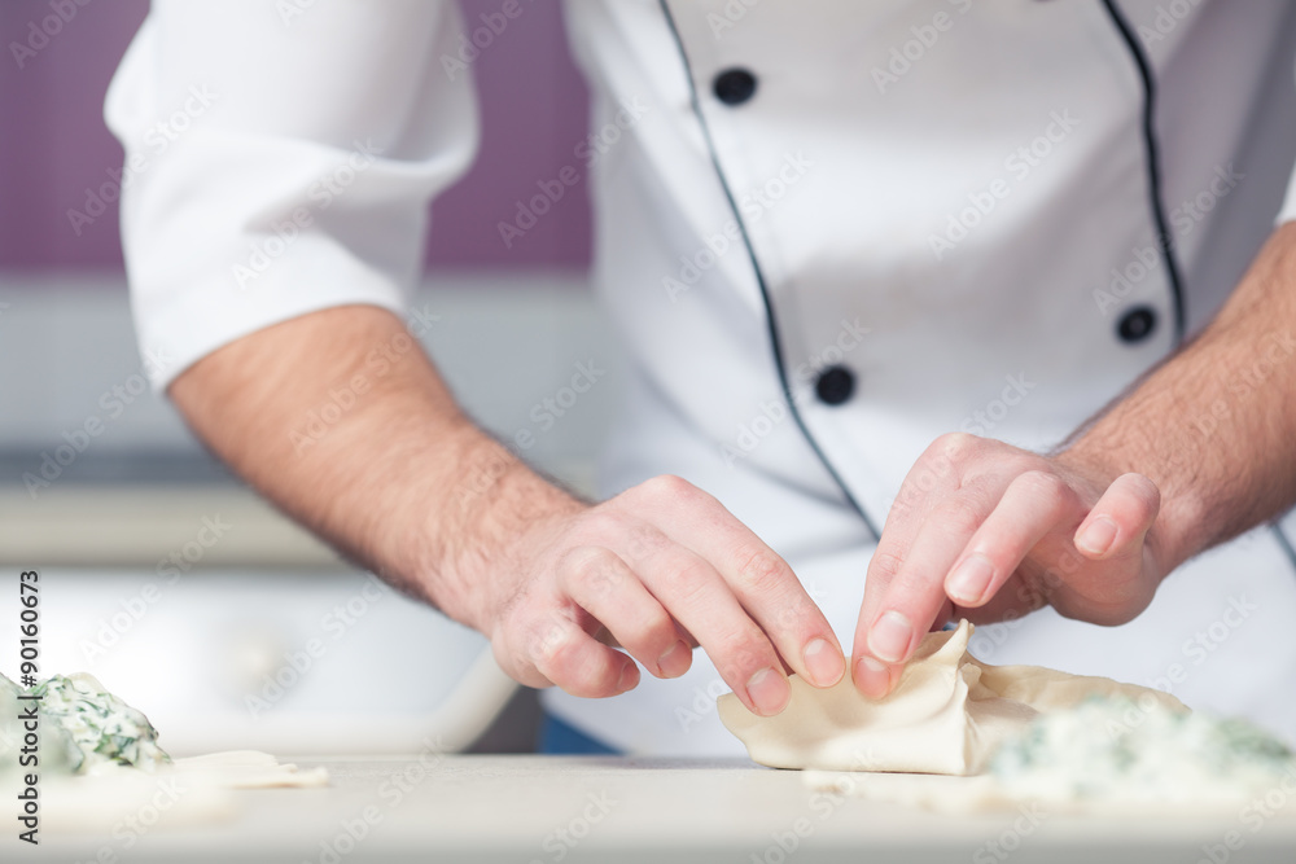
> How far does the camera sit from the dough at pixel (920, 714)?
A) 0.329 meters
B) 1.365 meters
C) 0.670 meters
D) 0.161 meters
C
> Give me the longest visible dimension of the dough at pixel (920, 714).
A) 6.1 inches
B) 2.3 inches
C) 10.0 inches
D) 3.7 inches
A
